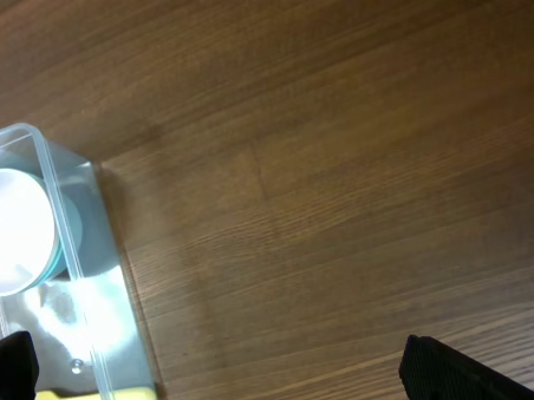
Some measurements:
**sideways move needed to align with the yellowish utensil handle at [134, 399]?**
8.5 cm left

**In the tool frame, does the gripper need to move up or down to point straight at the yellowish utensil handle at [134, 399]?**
down

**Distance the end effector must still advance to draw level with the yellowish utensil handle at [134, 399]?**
~16.5 cm

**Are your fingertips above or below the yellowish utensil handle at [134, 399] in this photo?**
above

